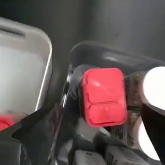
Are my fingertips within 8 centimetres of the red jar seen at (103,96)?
Yep
